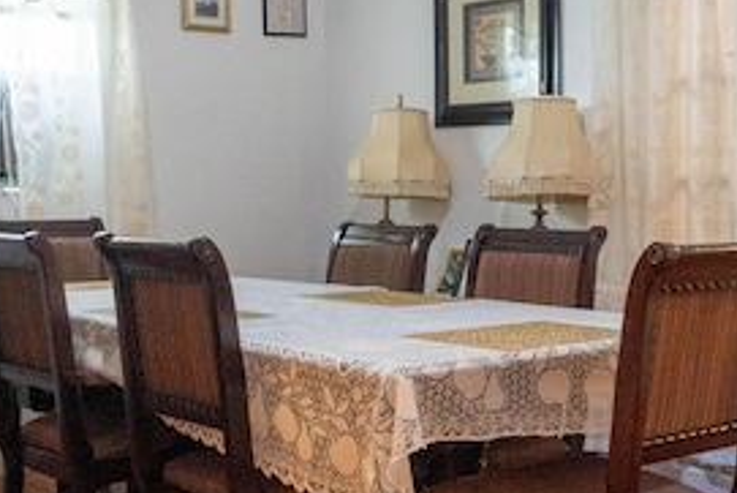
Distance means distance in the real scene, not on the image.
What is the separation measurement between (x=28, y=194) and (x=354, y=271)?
1.29m

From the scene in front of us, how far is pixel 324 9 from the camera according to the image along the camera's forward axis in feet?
17.0

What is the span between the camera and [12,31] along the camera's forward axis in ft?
13.6

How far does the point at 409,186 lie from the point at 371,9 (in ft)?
3.31

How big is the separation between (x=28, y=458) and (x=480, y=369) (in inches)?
55.3

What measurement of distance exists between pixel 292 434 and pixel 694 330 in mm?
747

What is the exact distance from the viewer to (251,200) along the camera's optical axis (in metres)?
4.97

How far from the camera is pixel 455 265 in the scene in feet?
14.1

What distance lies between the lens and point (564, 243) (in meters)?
3.16

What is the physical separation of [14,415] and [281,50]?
238cm

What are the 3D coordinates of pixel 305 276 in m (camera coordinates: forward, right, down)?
(5.16, -0.27, 0.13)

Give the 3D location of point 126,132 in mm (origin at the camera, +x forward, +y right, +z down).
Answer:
(4444, -913, -432)

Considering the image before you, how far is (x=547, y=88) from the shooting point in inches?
168

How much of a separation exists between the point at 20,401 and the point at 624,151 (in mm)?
2054

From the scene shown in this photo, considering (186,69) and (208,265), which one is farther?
(186,69)

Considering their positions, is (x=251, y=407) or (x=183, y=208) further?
(x=183, y=208)

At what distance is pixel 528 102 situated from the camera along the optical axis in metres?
3.85

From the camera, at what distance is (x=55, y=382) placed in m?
2.77

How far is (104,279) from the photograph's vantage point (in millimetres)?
3888

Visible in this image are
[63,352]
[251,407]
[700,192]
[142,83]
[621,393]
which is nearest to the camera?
[621,393]

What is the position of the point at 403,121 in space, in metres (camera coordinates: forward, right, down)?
(4.36, 0.13, -0.46)

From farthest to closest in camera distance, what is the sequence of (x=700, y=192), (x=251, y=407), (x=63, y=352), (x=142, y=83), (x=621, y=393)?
(x=142, y=83) → (x=700, y=192) → (x=63, y=352) → (x=251, y=407) → (x=621, y=393)

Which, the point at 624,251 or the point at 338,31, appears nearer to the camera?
the point at 624,251
